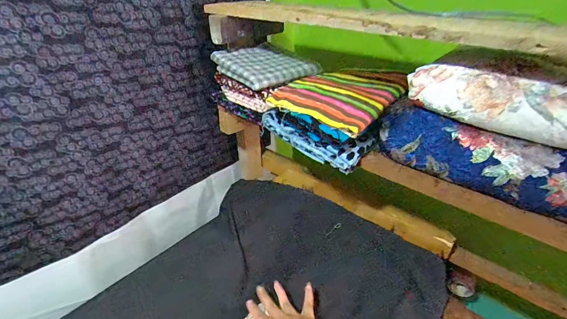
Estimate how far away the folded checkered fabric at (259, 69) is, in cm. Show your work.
Edge pixels: (210, 56), (321, 71)
Real span: about 25.3 cm
Span in pixels = sqrt((321 - 210)^2 + (71 - 56)^2) = 112 px
Focal length: about 300 px
Depth = focal length * real span / span in pixels = 300 * 25.3 / 112 = 67.8 cm
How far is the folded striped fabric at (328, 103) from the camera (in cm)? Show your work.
Edge pixels: (266, 98), (400, 97)
Real span: about 26.4 cm
Span in pixels = sqrt((400 - 266)^2 + (98 - 97)^2) = 134 px
Depth = focal length * real span / span in pixels = 300 * 26.4 / 134 = 59.1 cm
